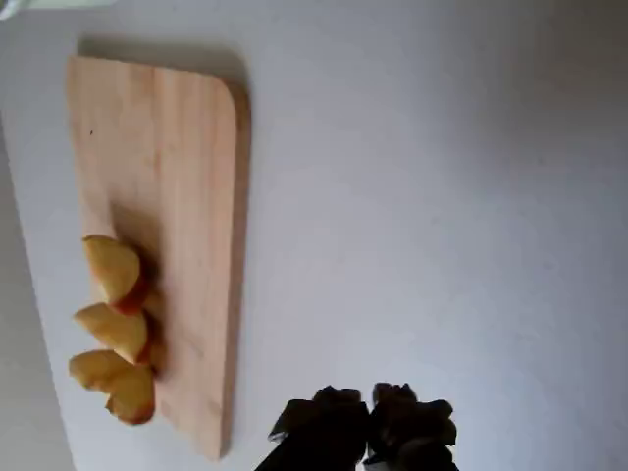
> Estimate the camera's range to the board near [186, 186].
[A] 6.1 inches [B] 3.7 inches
[A] 6.1 inches
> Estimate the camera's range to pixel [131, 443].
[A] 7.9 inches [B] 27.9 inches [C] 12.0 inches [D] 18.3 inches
[C] 12.0 inches
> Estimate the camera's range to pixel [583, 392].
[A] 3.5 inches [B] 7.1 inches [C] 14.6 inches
[A] 3.5 inches
